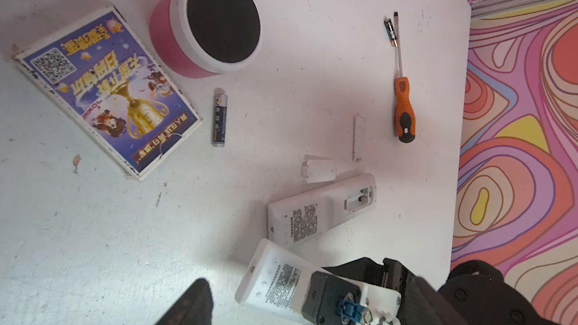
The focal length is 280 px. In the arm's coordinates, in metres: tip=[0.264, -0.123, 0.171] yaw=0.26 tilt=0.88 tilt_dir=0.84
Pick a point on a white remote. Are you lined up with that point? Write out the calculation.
White remote: pixel (275, 286)
Where the gripper would land, going straight down: (149, 205)
Gap right in the picture ≈ 0.080 m
Gap up in the picture ≈ -0.071 m
Picture right, in the arm's axes = (cos(yaw), sin(yaw)) = (cos(0.26), sin(0.26)) = (0.966, 0.257)
Picture up, in the arm's axes = (-sin(yaw), cos(yaw)) = (-0.257, 0.966)
Move = gap right × picture right + gap up × picture up = 0.080 × (0.966, 0.257) + (-0.071) × (-0.257, 0.966) = (0.096, -0.048) m
Target = tip + move = (0.264, -0.123) + (0.096, -0.048) = (0.360, -0.171) m
Distance to move = √(0.096² + (-0.048)²) = 0.107 m
Lined up (within 0.02 m)? 0.107 ≥ 0.02, so no
